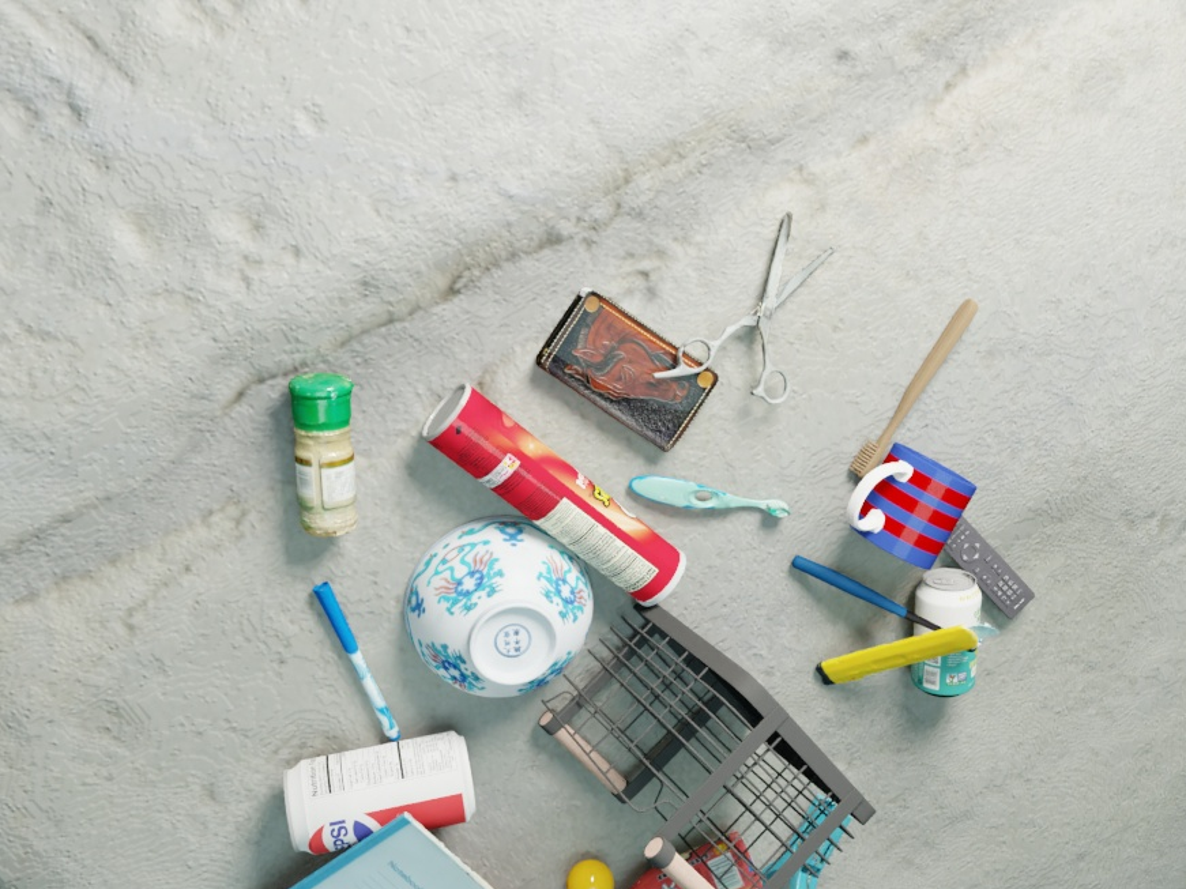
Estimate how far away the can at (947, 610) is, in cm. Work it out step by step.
Opposite edges: (950, 567), (943, 696)
Physical size across the line of sight ≈ 11.0 cm
Size in the image = √((950 − 943)² + (696 − 567)²) = 129 px
Focal length ≈ 1250 px
Depth = focal length × physical size ÷ size in the image = 1250 × 11.0 ÷ 129 = 106.6 cm
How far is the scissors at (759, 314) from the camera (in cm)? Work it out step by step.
Opposite edges: (791, 213), (654, 378)
Physical size across the line of sight ≈ 15.9 cm
Size in the image = √((791 − 654)² + (378 − 213)²) = 214 px
Depth = focal length × physical size ÷ size in the image = 1250 × 15.9 ÷ 214 = 92.9 cm
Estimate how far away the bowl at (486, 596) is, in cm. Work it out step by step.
Opposite edges: (402, 608), (593, 608)
Physical size across the line of sight ≈ 14.1 cm
Size in the image = 593 − 402 = 191 px
Depth = focal length × physical size ÷ size in the image = 1250 × 14.1 ÷ 191 = 92.3 cm
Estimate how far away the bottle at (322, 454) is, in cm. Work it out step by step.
Opposite edges: (320, 372), (325, 537)
Physical size across the line of sight ≈ 11.4 cm
Size in the image = √((325 − 320)² + (537 − 372)²) = 165 px
Depth = focal length × physical size ÷ size in the image = 1250 × 11.4 ÷ 165 = 86.4 cm
